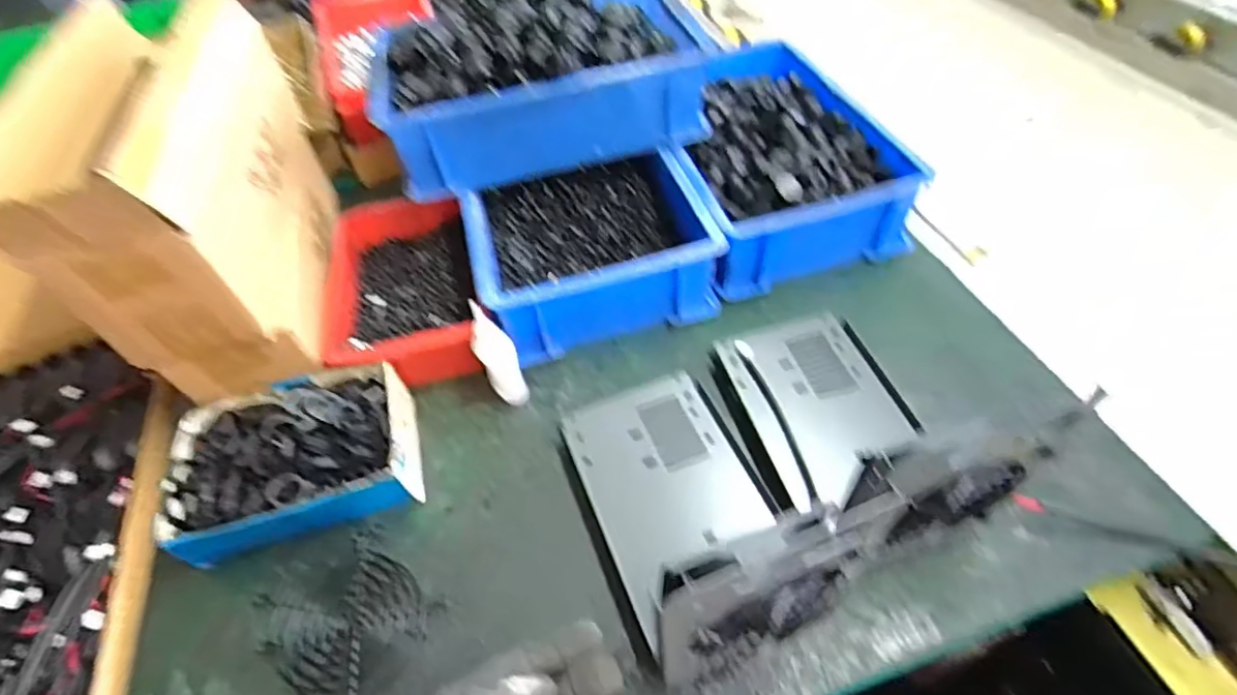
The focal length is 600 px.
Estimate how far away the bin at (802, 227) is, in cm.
62.4
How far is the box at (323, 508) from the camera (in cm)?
44.0
